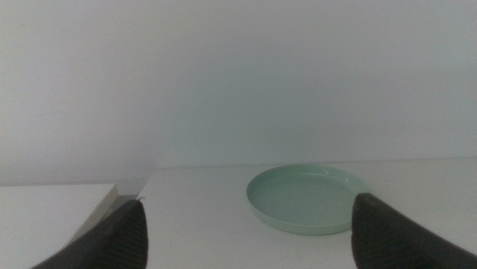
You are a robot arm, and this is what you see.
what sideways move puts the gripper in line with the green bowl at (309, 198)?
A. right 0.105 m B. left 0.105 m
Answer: A.
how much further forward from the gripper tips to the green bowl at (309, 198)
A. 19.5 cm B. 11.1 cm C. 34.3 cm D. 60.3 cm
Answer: C.
